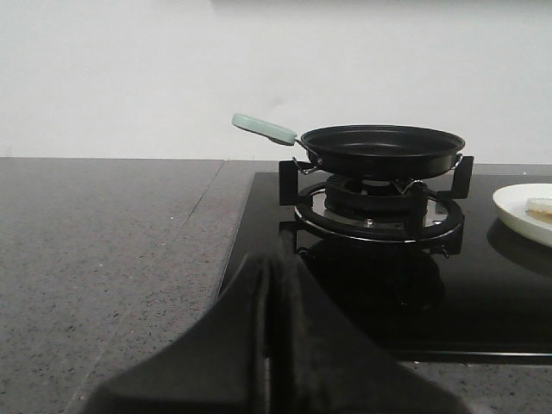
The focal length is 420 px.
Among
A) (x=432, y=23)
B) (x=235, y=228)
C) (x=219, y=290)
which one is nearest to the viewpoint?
(x=219, y=290)

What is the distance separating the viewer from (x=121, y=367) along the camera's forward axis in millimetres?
245

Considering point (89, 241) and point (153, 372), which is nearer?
point (153, 372)

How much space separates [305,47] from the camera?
68.4 cm

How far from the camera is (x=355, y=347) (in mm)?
74

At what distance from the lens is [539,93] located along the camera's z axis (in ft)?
2.293

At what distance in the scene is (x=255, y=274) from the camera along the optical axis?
111mm

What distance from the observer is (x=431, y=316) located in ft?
0.937

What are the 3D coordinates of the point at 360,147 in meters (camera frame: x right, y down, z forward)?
(0.100, -0.048, 0.504)

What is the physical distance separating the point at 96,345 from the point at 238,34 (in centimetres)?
54.2

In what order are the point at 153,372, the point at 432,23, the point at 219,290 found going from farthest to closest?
the point at 432,23 > the point at 219,290 > the point at 153,372

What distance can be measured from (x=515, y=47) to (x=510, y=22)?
3.9 centimetres

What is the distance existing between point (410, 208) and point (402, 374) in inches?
14.30

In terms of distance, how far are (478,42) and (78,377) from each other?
0.700 meters

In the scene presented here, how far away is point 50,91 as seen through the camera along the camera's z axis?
0.715m

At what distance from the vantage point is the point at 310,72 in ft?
2.283

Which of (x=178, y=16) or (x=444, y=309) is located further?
(x=178, y=16)

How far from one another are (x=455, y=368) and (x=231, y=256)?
19.8 centimetres

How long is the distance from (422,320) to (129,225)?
1.014ft

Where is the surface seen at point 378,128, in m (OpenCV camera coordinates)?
(0.125, -0.073, 0.524)

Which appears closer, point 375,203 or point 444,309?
point 444,309

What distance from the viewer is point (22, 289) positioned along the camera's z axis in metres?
0.328

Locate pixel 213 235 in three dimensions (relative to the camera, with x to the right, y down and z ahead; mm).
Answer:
(-64, 48, 425)
